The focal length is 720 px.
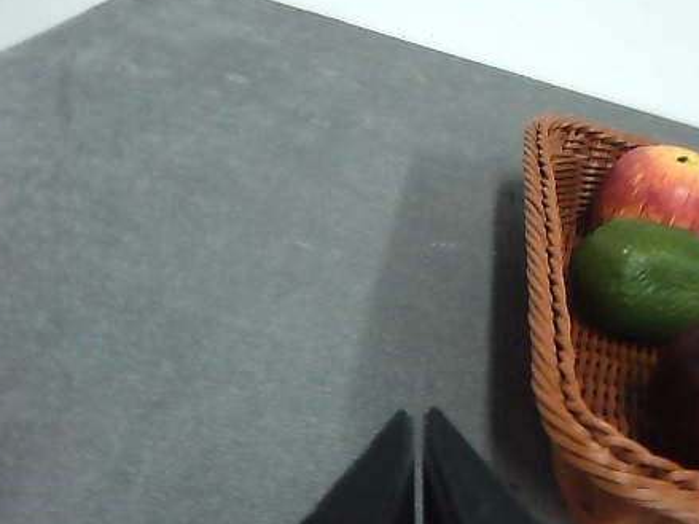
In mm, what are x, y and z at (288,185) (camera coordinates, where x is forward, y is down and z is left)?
(417, -44, 34)

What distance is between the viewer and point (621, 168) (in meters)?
0.381

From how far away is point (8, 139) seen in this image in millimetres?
392

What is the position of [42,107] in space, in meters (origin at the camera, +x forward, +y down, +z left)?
(0.427, -0.087, 0.172)

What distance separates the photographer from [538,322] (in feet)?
0.844

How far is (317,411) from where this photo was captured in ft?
0.920

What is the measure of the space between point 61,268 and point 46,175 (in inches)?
2.95

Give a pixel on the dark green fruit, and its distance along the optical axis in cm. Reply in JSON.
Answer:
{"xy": [650, 276], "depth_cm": 31.5}

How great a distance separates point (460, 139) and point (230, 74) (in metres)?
0.174

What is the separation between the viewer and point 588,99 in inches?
27.04

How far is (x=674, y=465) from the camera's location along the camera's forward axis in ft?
0.686

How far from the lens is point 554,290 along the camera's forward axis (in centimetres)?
27.4

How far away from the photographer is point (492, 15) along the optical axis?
669 mm

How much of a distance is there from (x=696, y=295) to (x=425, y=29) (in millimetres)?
447

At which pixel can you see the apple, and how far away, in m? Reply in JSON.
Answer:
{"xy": [667, 188], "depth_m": 0.359}

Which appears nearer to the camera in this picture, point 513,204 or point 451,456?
point 451,456

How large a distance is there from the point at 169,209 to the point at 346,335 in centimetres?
11.7

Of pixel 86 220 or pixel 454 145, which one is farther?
pixel 454 145

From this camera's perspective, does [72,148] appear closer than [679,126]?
Yes
